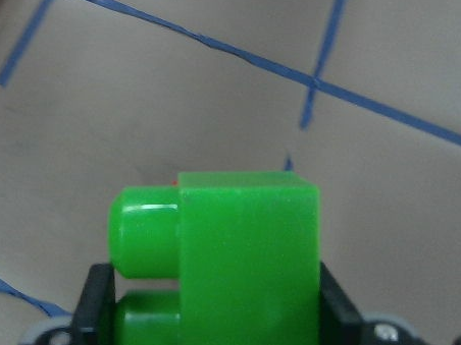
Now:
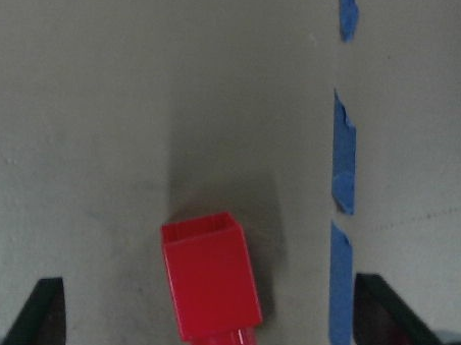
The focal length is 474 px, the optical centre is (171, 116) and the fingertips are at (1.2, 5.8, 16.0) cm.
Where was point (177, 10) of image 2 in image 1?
[218, 86]
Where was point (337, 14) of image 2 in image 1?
[299, 114]
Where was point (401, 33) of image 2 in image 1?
[333, 136]
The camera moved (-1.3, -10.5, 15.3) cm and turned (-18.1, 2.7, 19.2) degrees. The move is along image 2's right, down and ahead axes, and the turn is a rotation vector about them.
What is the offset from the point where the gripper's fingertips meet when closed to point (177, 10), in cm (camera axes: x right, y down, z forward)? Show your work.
In image 1: (218, 86)
Lens distortion: small
Without the rotation = (218, 86) rotated by (18.1, -2.7, -19.2) degrees = (159, -81)
Parallax in y = -81 − 10 = -91 px
Pixels from centre = -81 − 116 = -197 px
Depth = (focal length × move down − pixels from centre × move ahead) ÷ parallax = (474 × (-10.5) − (-197) × 15.3) ÷ (-91) = (-4977 − (-3014.1)) ÷ (-91) = -1962.9 ÷ (-91) = 21.6 cm
Right of the camera = (x − centre x) × depth ÷ focal length = (177 − 171) × 21.6 ÷ 474 = 0.3 cm
Down from the camera = (y − centre y) × depth ÷ focal length = (10 − 116) × 21.6 ÷ 474 = -4.8 cm
Offset = (right, down, depth) − fingertips = (0.3, -4.8, 21.6) − (1.2, 5.8, 16.0) = (-0.9, -10.6, 5.6) cm
If I closed now, would that point be between the fingertips? no
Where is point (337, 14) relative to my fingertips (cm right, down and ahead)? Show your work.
In image 1: (299, 114)
Lens distortion: small
Without the rotation = (299, 114) rotated by (18.1, -2.7, -19.2) degrees = (249, -79)
Parallax in y = -79 − 14 = -93 px
Pixels from centre = -79 − 116 = -195 px
Depth = (focal length × move down − pixels from centre × move ahead) ÷ parallax = (474 × (-10.5) − (-195) × 15.3) ÷ (-93) = (-4977 − (-2983.5)) ÷ (-93) = -1993.5 ÷ (-93) = 21.4 cm
Right of the camera = (x − centre x) × depth ÷ focal length = (337 − 171) × 21.4 ÷ 474 = 7.5 cm
Down from the camera = (y − centre y) × depth ÷ focal length = (14 − 116) × 21.4 ÷ 474 = -4.6 cm
Offset = (right, down, depth) − fingertips = (7.5, -4.6, 21.4) − (1.2, 5.8, 16.0) = (6.3, -10.4, 5.4) cm
If I closed now, would that point be between the fingertips? no
